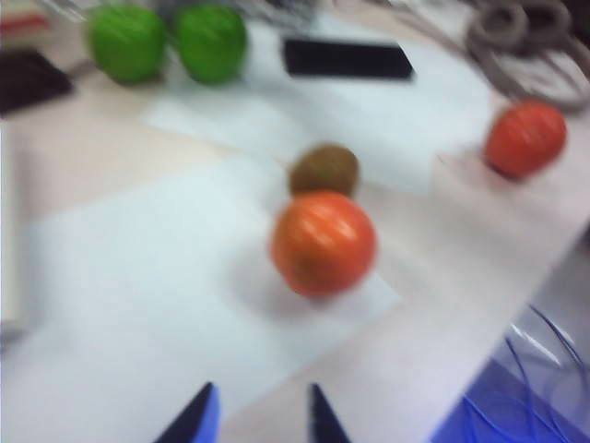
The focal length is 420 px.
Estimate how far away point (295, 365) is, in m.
0.284
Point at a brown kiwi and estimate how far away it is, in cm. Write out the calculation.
Pixel: (328, 168)
Edge pixels: (292, 168), (358, 170)
Apparent size = √((358 − 292)² + (170 − 168)²) = 66 px
Physical size ≈ 5.6 cm
Depth = focal length × physical size / apparent size = 420 × 5.6 / 66 = 35.6 cm
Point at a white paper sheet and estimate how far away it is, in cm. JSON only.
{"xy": [162, 297], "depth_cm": 30.2}
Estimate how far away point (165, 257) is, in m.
0.323
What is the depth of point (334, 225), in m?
0.262
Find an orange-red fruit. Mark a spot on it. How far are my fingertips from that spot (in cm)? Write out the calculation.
Where the fingertips would meet: pixel (262, 390), depth ≈ 9.5 cm
Orange-red fruit: pixel (324, 242), depth ≈ 25.9 cm
Forward = object depth − fingertip depth = 25.9 − 9.5 = 16.4 cm
Right of the fingertips ≈ 2.3 cm
Down from the fingertips ≈ -2.6 cm
Straight-line distance = √(forward² + right² + down²) = √(16.4² + 2.3² + (-2.6)²) = 16.8 cm
